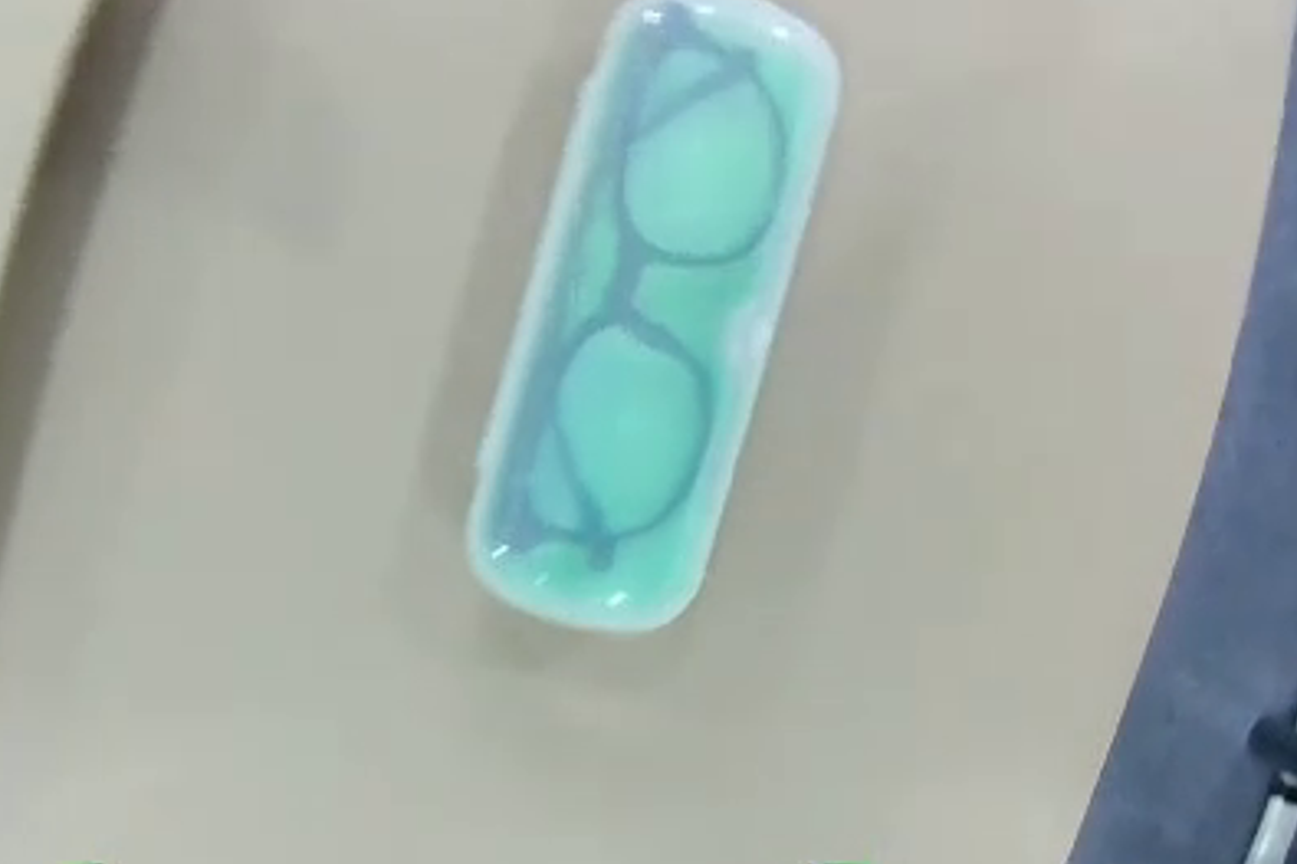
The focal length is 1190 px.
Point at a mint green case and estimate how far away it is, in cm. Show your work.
Pixel: (714, 93)
Edges: (532, 274), (770, 341)
Size in pixels = √((770 − 532)² + (341 − 274)²) = 247 px
Actual size ≈ 6.2 cm
Depth = focal length × actual size / size in pixels = 1190 × 6.2 / 247 = 29.9 cm
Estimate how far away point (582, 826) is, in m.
0.33
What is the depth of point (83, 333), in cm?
29.7
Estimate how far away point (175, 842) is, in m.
0.33
